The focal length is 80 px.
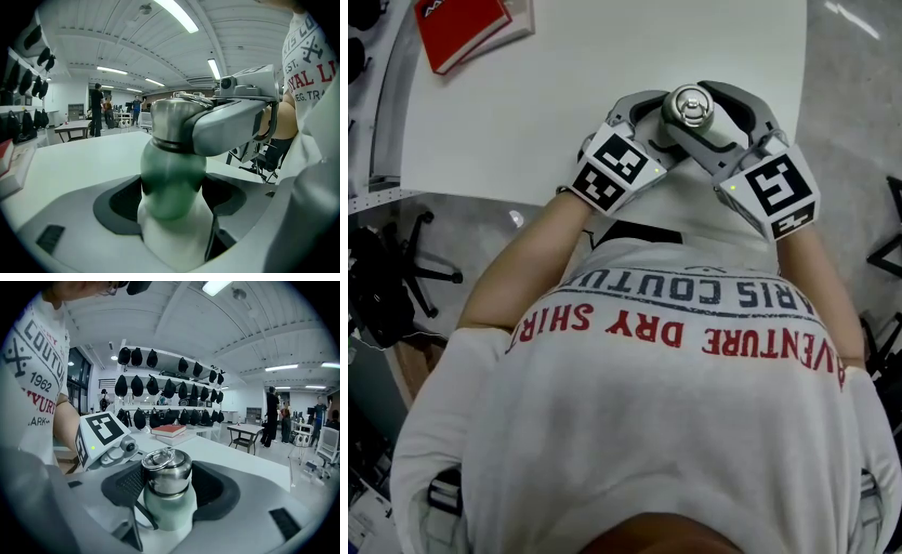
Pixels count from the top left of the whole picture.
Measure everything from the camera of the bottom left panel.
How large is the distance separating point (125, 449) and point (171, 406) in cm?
104.6

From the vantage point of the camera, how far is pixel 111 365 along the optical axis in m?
4.493

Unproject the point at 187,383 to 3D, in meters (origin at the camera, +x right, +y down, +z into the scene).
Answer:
(0.265, -0.566, 1.153)

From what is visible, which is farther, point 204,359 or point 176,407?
point 204,359

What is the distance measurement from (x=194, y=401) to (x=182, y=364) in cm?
68.3

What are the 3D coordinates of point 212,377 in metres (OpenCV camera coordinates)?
(0.824, -0.823, 1.333)

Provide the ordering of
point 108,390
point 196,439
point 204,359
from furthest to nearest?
point 108,390, point 204,359, point 196,439

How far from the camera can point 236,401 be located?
3.895 metres

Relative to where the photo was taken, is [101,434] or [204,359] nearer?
[101,434]

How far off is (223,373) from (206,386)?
3540mm

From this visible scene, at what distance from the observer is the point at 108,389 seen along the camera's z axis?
4.888 meters

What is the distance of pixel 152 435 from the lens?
63.9 centimetres

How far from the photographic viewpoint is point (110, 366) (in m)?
4.543

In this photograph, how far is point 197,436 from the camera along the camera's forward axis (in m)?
0.598

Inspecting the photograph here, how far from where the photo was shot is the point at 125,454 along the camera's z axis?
115 millimetres

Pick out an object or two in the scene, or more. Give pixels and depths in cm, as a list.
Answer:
- lid [165, 475]: 8.0 cm

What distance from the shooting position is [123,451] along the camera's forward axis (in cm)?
11.2

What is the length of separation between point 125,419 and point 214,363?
3.023 meters
